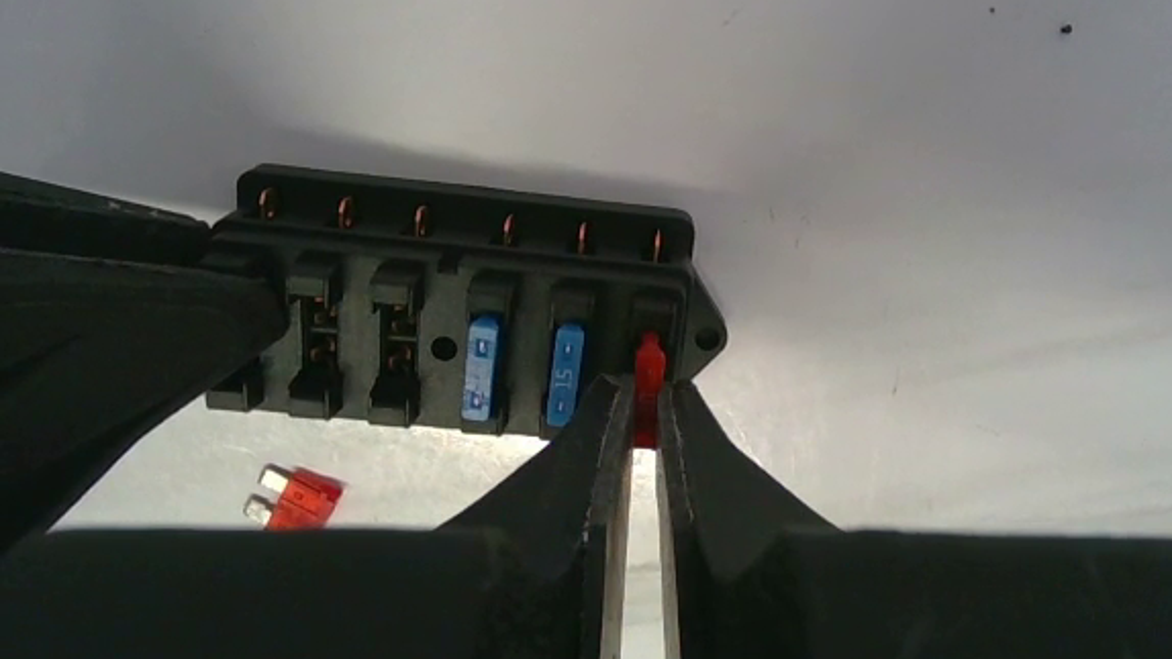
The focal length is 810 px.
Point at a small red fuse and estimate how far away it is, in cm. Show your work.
Position in the image: (650, 362)
Edges: (648, 448), (652, 333)
Apparent size = √((652 − 648)² + (448 − 333)²) = 115 px
Actual size ≈ 2.2 cm
Depth = focal length × actual size / apparent size = 810 × 2.2 / 115 = 15.5 cm
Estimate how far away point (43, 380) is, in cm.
11.2
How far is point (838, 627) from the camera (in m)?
0.033
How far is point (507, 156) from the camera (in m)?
0.170
